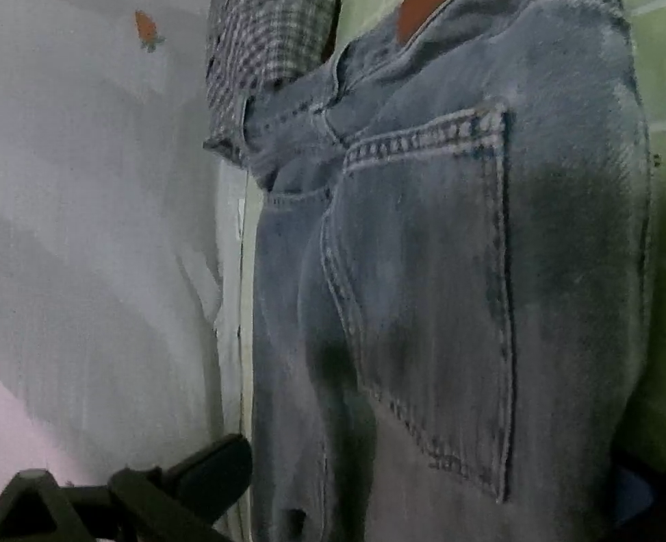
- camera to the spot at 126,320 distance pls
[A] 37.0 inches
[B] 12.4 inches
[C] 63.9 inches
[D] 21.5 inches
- D
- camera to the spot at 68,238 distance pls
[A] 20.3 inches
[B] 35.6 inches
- A
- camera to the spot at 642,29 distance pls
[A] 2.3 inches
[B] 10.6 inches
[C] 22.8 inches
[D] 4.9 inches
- D
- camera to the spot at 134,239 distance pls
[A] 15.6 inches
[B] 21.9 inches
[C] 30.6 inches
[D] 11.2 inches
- B
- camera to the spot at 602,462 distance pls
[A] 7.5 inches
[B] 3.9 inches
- B
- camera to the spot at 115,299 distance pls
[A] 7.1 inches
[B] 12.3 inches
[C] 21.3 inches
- C
